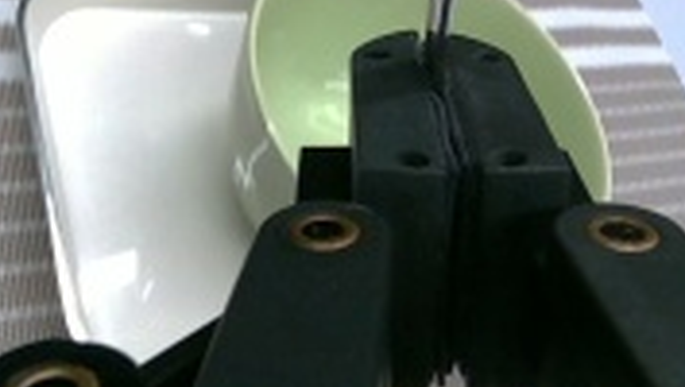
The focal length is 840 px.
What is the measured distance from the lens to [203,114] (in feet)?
0.930

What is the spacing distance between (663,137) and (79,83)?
26.5 cm

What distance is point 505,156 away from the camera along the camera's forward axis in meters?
0.090

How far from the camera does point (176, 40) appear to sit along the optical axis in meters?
0.293

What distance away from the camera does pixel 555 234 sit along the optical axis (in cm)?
7.9

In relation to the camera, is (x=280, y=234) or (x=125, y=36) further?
(x=125, y=36)

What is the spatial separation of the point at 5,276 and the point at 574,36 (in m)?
0.278

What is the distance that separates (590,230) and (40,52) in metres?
0.227

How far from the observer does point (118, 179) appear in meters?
0.259

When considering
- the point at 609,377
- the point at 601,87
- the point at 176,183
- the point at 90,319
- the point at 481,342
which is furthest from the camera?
the point at 601,87

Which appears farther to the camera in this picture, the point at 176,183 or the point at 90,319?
the point at 176,183

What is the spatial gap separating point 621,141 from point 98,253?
237mm

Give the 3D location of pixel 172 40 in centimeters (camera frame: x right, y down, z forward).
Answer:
(-5.9, -5.4, 29.2)

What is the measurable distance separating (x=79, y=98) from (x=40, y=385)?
0.706 ft

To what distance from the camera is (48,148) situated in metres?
0.244

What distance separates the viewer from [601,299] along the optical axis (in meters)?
0.070

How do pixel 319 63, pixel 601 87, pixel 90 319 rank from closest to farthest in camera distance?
pixel 90 319 → pixel 319 63 → pixel 601 87

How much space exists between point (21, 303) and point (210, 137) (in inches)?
3.16

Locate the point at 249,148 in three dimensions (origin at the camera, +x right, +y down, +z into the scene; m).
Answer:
(-0.025, -0.012, 0.229)

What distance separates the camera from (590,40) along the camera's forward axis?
399 millimetres

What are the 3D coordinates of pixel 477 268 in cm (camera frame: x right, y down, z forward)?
(1.4, 0.8, 8.9)

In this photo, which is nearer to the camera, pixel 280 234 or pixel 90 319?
pixel 280 234

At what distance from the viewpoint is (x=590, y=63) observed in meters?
0.391
